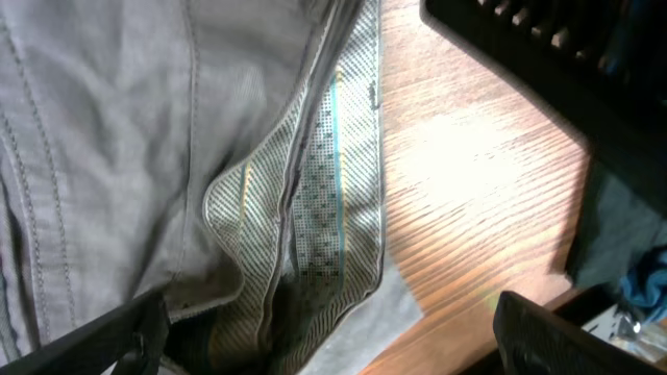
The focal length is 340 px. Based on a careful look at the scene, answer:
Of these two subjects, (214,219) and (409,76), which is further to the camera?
(409,76)

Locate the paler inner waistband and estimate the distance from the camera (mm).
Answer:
(312, 208), 185 mm

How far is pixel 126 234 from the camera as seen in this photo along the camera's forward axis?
156 mm

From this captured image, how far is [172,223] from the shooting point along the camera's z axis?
0.531ft

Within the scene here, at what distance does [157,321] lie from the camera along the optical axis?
0.298 ft

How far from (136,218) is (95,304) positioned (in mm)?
49

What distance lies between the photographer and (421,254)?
24.1 centimetres

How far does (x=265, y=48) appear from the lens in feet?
0.481

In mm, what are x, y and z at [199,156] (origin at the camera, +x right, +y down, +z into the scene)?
(-62, -15, 154)

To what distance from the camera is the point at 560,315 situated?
1.144 ft

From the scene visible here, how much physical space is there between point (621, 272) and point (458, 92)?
283 millimetres

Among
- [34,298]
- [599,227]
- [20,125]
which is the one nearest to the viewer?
[20,125]

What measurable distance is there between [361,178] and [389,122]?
36mm

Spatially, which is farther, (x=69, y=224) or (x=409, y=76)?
(x=409, y=76)

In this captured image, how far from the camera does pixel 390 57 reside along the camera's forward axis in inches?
6.90

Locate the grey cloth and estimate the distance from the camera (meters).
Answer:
(115, 124), 0.139 meters

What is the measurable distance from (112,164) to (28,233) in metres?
0.045

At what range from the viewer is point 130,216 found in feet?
0.506

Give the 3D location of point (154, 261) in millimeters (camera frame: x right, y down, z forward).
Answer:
(-89, 36, 166)
